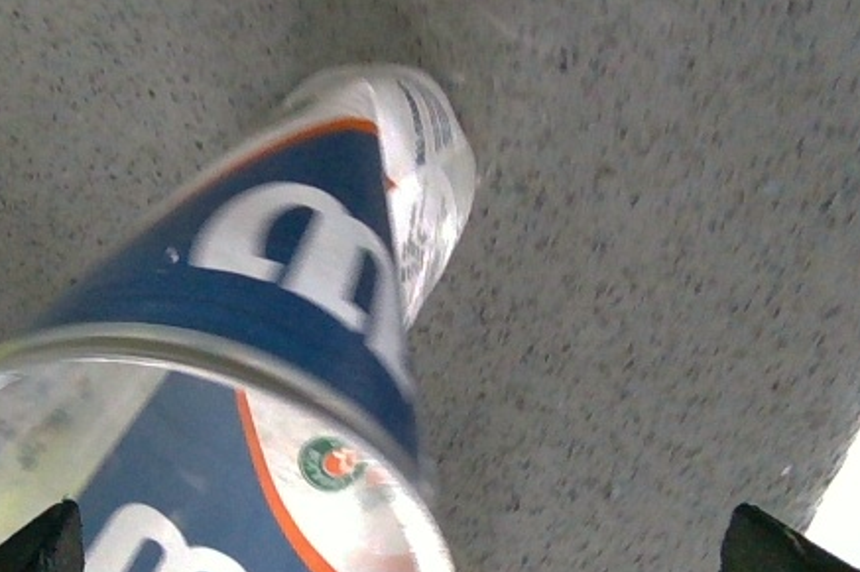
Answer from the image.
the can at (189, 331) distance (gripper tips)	3.7 cm
